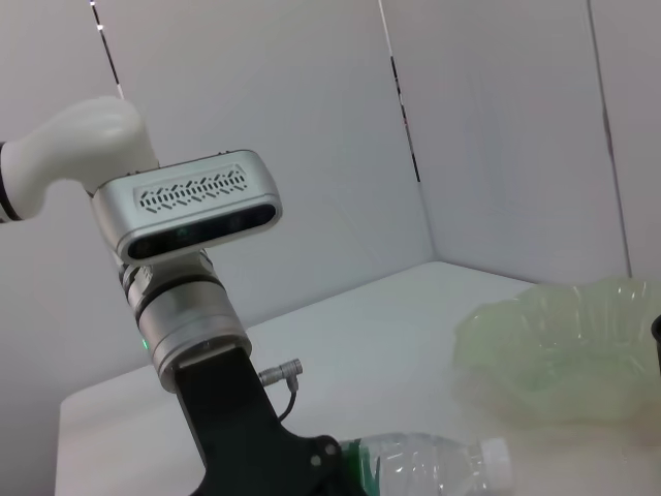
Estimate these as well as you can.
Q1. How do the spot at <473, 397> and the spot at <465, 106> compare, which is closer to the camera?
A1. The spot at <473, 397>

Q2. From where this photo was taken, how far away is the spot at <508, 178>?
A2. 79.6 cm

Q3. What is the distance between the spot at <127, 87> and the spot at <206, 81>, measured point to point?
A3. 10.2 cm

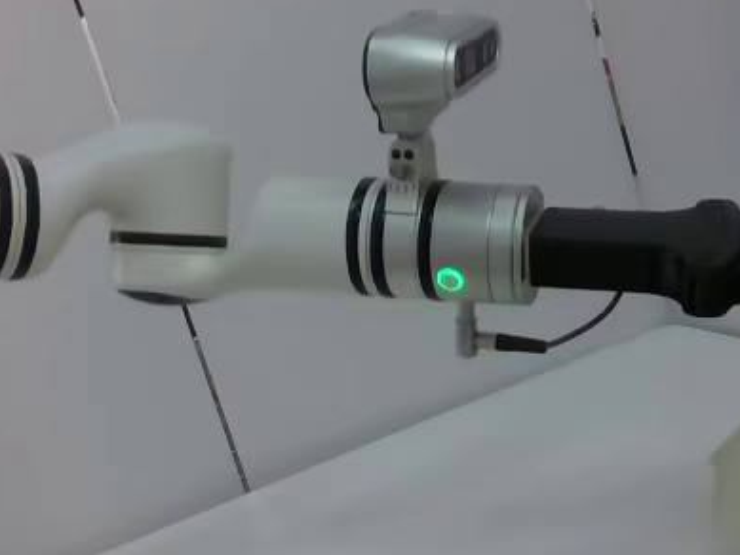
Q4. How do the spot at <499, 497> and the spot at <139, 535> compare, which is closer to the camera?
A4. The spot at <499, 497>

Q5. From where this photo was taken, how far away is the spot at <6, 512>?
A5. 88.1 cm

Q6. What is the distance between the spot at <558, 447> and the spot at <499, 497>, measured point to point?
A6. 7.8 cm

